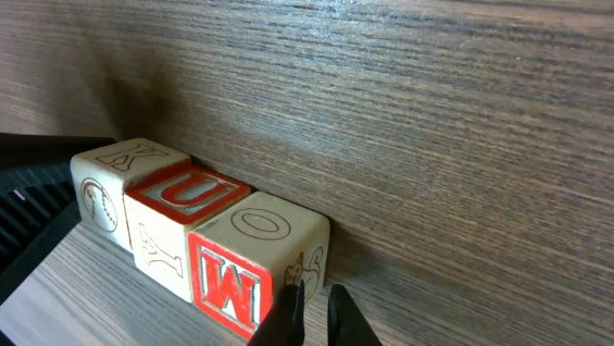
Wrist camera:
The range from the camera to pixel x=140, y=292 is 19.9 cm.
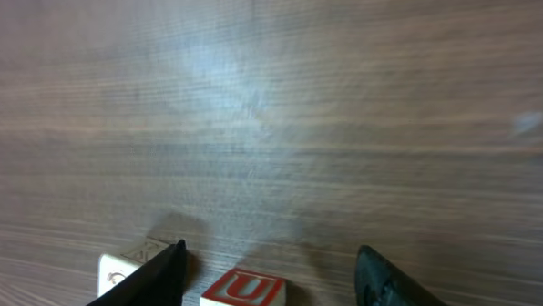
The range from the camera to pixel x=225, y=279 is 14.2 cm.
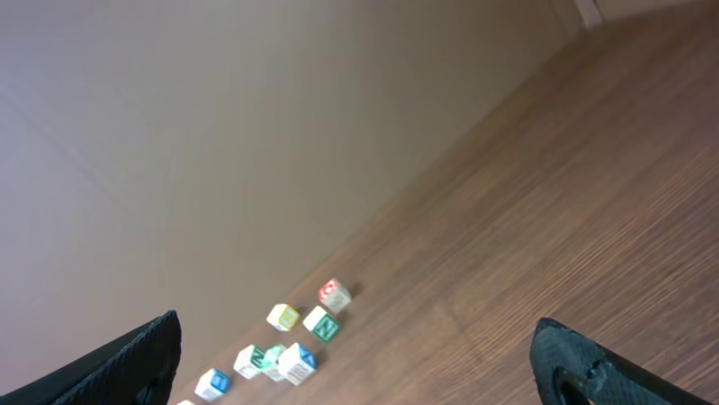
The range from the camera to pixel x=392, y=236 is 54.3 cm.
